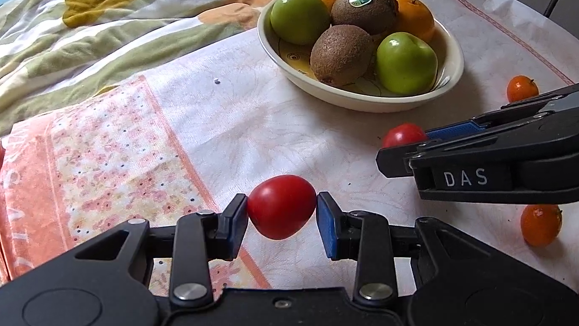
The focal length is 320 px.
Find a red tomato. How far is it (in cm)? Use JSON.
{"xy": [281, 206], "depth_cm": 13.6}
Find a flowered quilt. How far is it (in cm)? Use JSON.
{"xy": [98, 14], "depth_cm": 67.1}
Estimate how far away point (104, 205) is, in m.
0.197
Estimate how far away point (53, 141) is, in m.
0.230
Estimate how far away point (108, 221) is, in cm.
19.0
